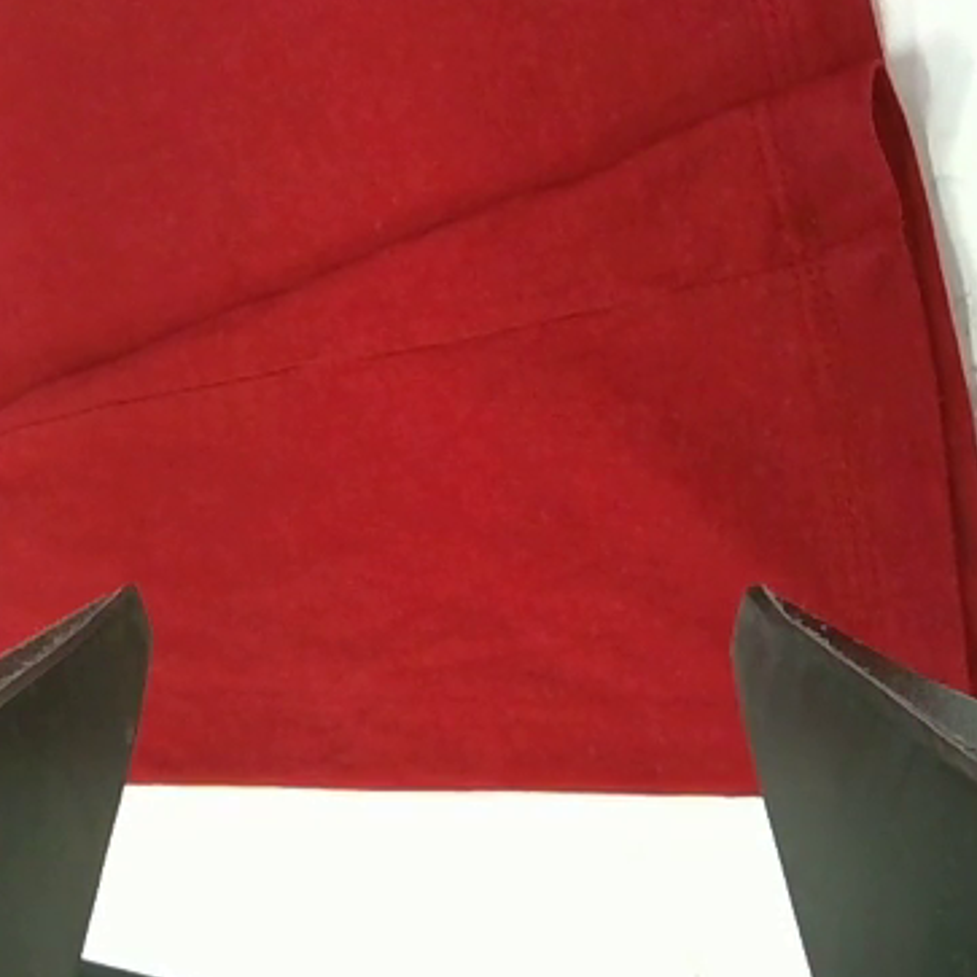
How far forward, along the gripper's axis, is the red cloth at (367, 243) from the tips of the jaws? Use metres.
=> 0.165 metres
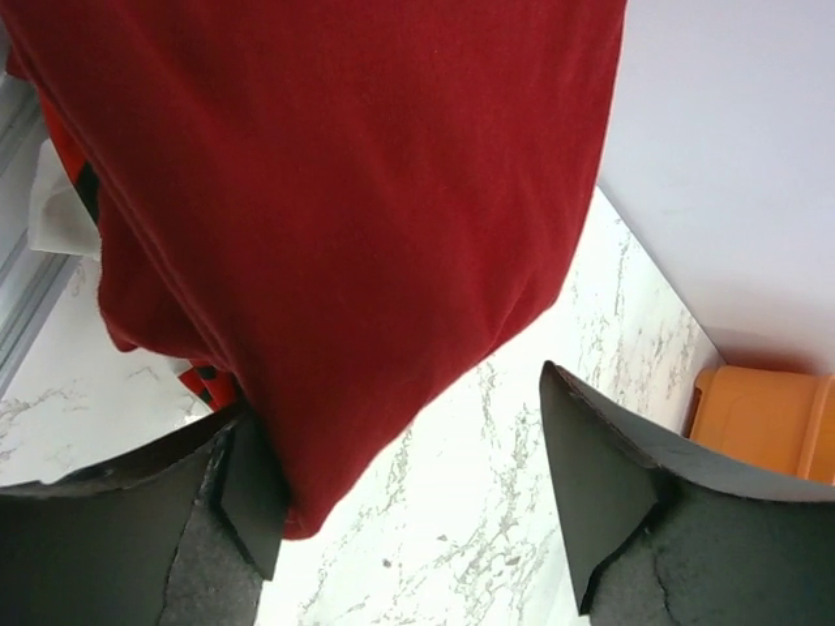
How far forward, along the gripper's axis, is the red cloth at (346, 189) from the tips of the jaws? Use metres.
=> 0.020 metres
